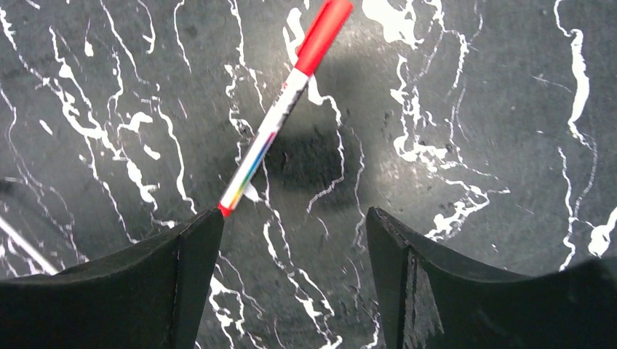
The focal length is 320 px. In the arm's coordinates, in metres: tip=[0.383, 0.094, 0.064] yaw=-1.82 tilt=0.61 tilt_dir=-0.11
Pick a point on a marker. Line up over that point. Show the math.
Marker: at (300, 73)
Where the gripper would land: (303, 184)
Offset right in the image ≈ 0.001 m
Offset up in the image ≈ 0.066 m
Image right, in the arm's axes = (cos(yaw), sin(yaw)) = (cos(-1.82), sin(-1.82)) = (-0.247, -0.969)
Image up, in the arm's axes = (-sin(yaw), cos(yaw)) = (0.969, -0.247)
Move = offset right × image right + offset up × image up = 0.001 × (-0.247, -0.969) + 0.066 × (0.969, -0.247) = (0.064, -0.017) m
Goal = tip + move = (0.383, 0.094) + (0.064, -0.017) = (0.447, 0.077) m
Distance to move = √(0.064² + (-0.017)²) = 0.066 m
Lined up already (within 0.02 m)? 0.066 ≥ 0.02, so no
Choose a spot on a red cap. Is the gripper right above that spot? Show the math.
Red cap: at (332, 14)
Where the gripper would land: (303, 184)
Offset right in the image ≈ 0.018 m
Offset up in the image ≈ 0.095 m
Image right, in the arm's axes = (cos(yaw), sin(yaw)) = (cos(-1.82), sin(-1.82)) = (-0.247, -0.969)
Image up, in the arm's axes = (-sin(yaw), cos(yaw)) = (0.969, -0.247)
Move = offset right × image right + offset up × image up = 0.018 × (-0.247, -0.969) + 0.095 × (0.969, -0.247) = (0.088, -0.041) m
Goal = tip + move = (0.383, 0.094) + (0.088, -0.041) = (0.471, 0.053) m
Distance to move = √(0.088² + (-0.041)²) = 0.097 m
Lined up (within 0.02 m)? 0.097 ≥ 0.02, so no
